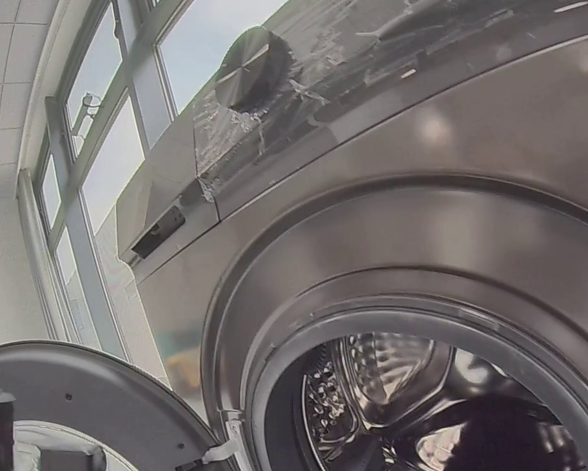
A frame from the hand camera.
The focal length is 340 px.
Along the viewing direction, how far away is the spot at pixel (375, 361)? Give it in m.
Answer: 0.518 m
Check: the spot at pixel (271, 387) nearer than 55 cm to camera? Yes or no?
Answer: Yes
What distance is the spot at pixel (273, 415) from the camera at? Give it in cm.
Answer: 28.7 cm
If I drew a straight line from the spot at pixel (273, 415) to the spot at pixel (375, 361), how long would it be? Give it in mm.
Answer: 281 mm
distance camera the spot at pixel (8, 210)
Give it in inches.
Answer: 116.3 in
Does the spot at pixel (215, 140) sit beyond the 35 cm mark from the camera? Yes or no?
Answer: No
